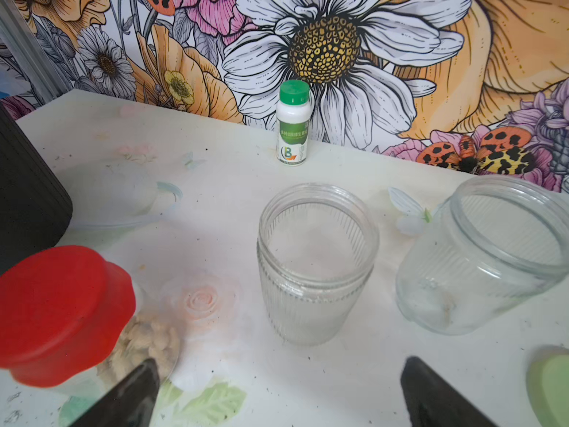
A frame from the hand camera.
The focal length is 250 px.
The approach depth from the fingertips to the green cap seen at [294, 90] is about 30 centimeters.
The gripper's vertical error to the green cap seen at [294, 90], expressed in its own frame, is 10 centimeters up.
